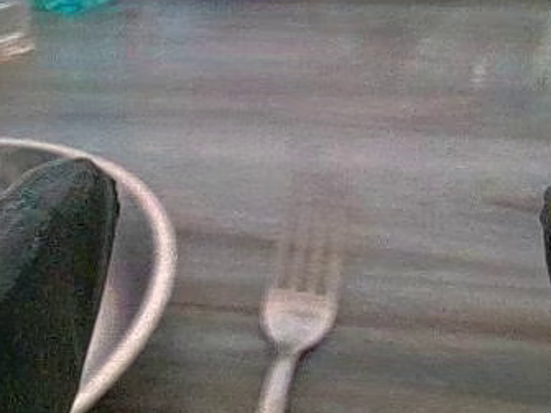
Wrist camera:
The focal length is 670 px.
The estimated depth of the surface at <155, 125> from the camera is 32.4 cm.
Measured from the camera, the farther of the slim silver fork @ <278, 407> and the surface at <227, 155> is the surface at <227, 155>.
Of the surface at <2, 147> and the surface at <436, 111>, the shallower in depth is the surface at <2, 147>.
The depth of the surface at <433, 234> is 25.3 cm.
